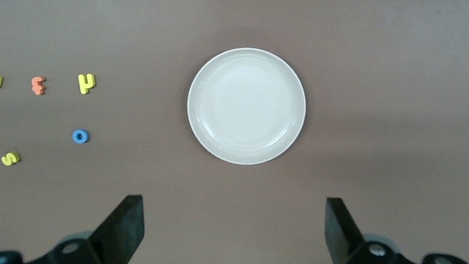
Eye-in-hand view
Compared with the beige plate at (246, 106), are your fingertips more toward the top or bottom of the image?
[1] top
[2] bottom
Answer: 2
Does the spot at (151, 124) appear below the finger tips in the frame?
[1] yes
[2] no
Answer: 2
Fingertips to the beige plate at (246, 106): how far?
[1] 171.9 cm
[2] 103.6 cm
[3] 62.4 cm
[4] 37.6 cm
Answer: 4
